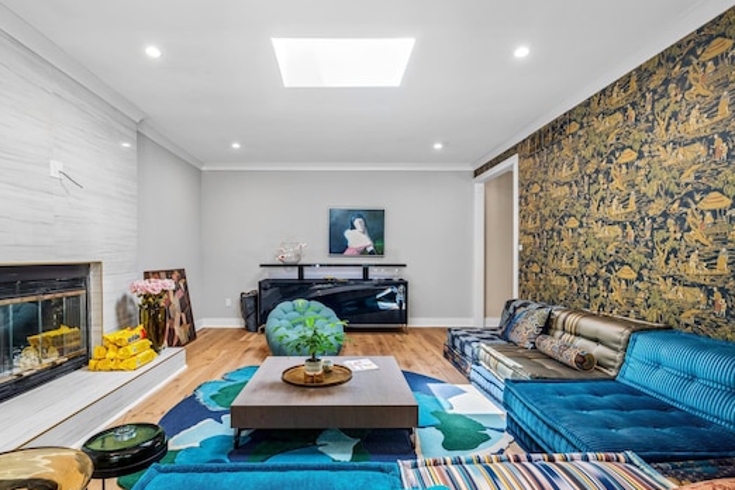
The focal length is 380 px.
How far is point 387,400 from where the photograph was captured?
2223 millimetres

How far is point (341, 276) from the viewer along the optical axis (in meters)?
6.07

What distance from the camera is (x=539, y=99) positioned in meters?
3.73

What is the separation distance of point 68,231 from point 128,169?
104 cm

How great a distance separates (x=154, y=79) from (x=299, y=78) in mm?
1188

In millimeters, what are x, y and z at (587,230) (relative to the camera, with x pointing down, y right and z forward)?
(-120, 1917, 3514)

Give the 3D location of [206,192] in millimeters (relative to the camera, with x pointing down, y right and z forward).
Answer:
(-844, -2617, 5922)

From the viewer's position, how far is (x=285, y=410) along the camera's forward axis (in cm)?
211

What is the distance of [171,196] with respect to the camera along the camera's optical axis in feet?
15.7

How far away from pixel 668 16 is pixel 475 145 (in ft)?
8.77

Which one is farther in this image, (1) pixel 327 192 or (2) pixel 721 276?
(1) pixel 327 192

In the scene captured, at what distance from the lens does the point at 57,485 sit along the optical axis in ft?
3.38

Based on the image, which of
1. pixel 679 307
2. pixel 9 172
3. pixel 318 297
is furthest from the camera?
pixel 318 297

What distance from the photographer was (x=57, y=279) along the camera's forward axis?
267 cm

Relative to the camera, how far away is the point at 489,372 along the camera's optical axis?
10.1ft

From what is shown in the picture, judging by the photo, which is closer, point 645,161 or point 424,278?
point 645,161

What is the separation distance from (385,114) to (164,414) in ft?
11.0

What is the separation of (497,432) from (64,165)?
361 centimetres

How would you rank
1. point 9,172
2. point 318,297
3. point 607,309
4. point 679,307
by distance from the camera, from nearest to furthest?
point 9,172 < point 679,307 < point 607,309 < point 318,297

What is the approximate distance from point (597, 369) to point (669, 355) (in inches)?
21.1

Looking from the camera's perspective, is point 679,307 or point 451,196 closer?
point 679,307

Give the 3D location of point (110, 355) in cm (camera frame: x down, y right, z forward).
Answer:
(92, -214, 292)

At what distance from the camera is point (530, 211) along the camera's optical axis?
4492mm
